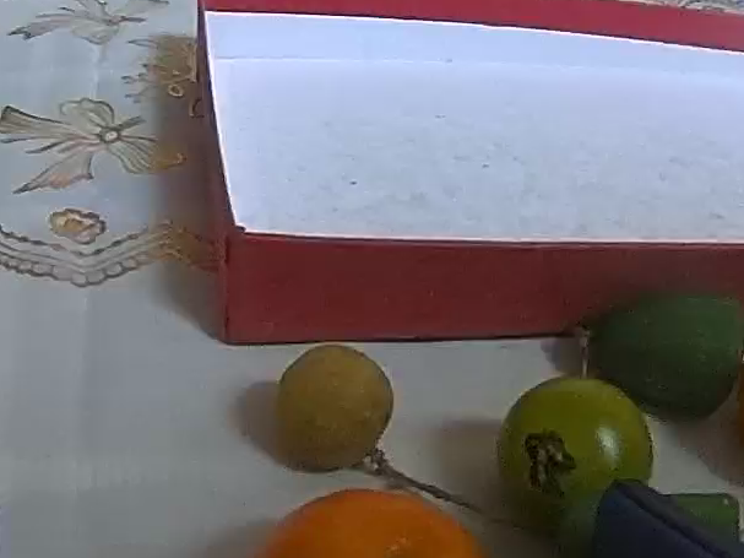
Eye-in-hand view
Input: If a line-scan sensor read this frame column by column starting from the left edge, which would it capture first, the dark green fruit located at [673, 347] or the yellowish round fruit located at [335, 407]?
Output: The yellowish round fruit.
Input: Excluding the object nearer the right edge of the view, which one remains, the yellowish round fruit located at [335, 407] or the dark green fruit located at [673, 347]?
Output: The yellowish round fruit.
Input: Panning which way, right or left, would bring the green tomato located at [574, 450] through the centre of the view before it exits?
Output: Right.
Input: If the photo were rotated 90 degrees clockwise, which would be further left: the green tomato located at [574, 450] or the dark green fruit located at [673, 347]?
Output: The green tomato.
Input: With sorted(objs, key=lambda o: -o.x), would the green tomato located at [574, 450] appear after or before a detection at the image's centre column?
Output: Before.
